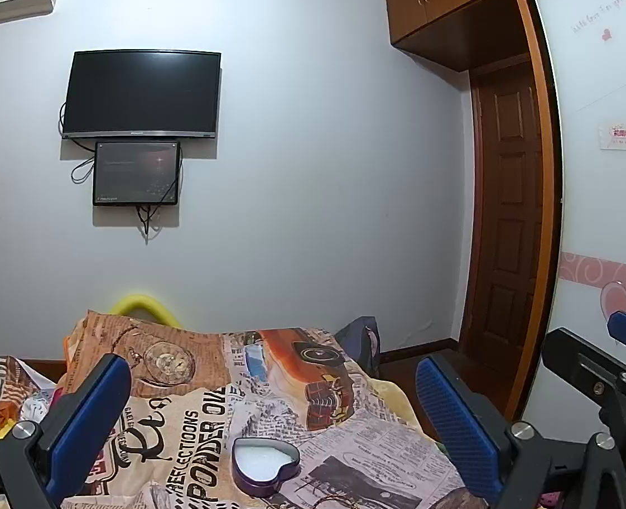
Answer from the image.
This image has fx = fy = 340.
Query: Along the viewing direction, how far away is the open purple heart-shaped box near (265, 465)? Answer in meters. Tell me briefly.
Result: Maybe 0.43 metres.
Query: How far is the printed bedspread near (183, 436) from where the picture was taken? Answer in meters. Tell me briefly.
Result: I'd say 0.47 metres.
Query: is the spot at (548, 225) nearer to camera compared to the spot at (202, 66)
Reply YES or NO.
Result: YES
